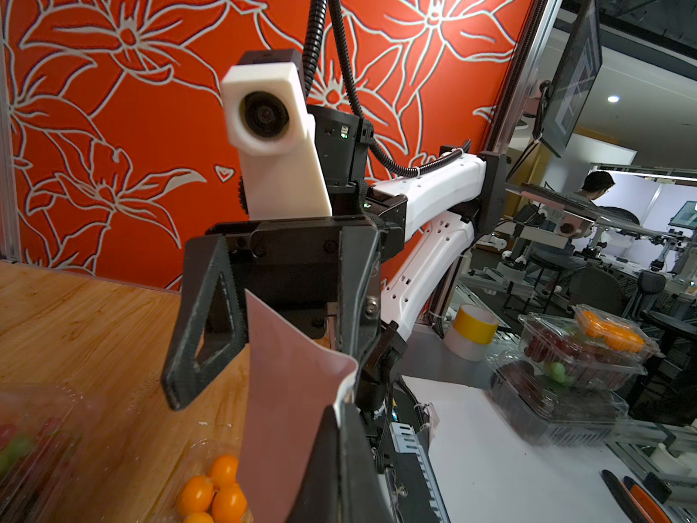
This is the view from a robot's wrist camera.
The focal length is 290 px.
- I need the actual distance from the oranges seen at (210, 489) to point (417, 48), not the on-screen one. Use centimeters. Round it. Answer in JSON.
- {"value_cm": 76}
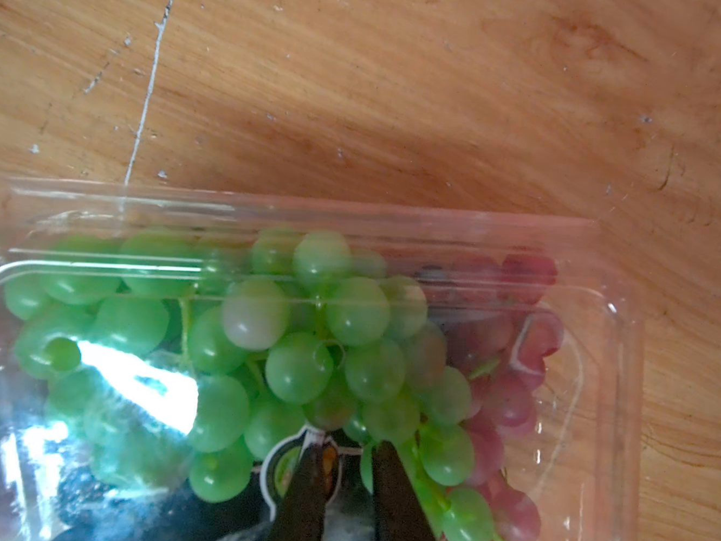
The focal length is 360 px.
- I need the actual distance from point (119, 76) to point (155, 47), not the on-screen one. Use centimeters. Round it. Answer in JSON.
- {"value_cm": 2}
